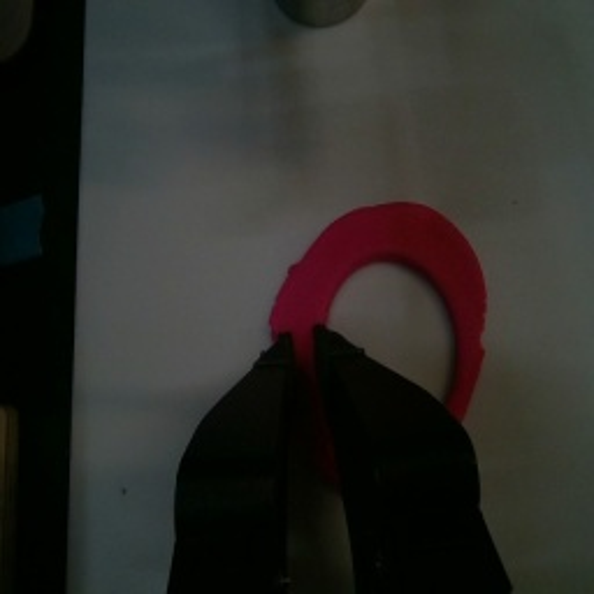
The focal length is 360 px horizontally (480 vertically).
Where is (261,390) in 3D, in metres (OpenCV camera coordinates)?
(-0.011, 0.019, 0.101)

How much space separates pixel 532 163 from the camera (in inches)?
6.09

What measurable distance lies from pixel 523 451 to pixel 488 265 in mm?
56

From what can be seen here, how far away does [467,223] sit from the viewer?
0.151 metres

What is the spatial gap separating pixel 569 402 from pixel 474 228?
0.062 meters

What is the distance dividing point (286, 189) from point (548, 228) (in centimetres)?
11.1

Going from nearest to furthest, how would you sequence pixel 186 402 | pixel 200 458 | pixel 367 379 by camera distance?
1. pixel 200 458
2. pixel 367 379
3. pixel 186 402

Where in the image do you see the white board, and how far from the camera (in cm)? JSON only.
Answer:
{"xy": [186, 235], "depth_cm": 15.6}

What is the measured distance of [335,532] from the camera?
0.434 feet

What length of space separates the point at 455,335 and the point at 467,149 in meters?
0.062

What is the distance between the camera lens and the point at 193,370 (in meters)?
0.146

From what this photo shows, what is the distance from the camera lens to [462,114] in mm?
159

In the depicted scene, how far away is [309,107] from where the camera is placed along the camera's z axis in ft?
0.531

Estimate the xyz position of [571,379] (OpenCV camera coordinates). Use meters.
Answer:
(0.106, 0.023, 0.140)

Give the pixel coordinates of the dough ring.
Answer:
(390, 226)

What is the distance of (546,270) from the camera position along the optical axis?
5.79 inches

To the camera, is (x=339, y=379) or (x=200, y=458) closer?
(x=200, y=458)

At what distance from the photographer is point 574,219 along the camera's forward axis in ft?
0.492

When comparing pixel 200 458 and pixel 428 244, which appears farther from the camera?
pixel 428 244
